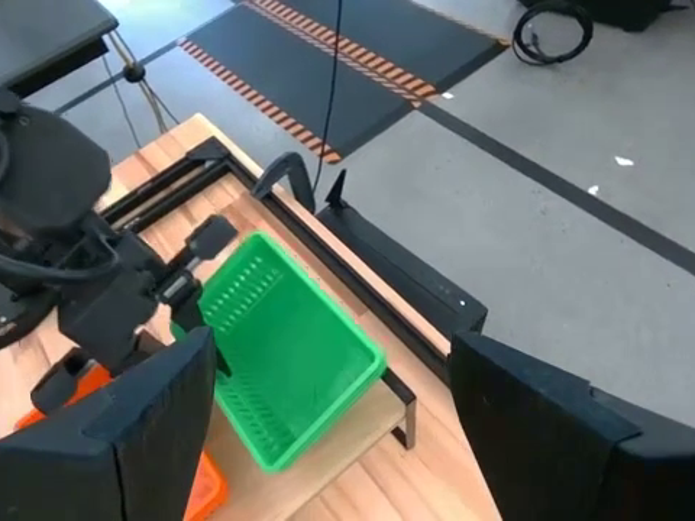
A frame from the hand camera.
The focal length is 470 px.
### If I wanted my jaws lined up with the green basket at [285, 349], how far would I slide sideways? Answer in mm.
Left 17 millimeters

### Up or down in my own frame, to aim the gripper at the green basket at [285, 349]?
Down

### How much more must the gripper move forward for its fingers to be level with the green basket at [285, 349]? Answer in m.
Approx. 0.279 meters

